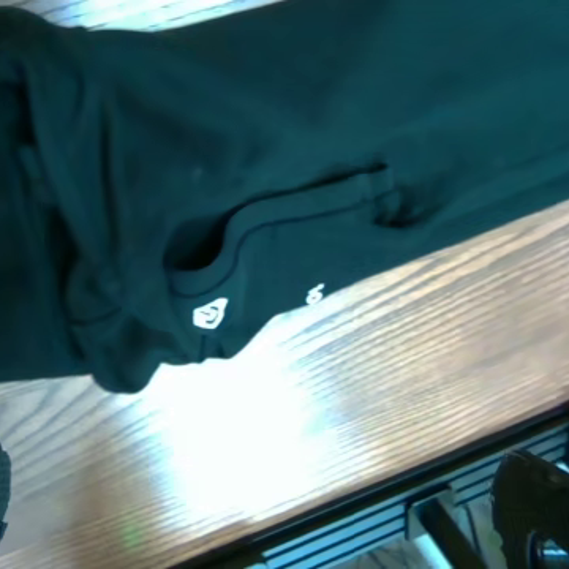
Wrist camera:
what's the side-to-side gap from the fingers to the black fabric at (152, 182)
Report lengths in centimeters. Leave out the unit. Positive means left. 4.8
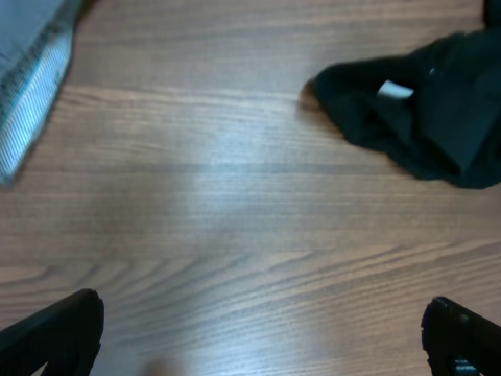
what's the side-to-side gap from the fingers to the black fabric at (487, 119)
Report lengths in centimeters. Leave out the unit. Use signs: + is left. -22.3
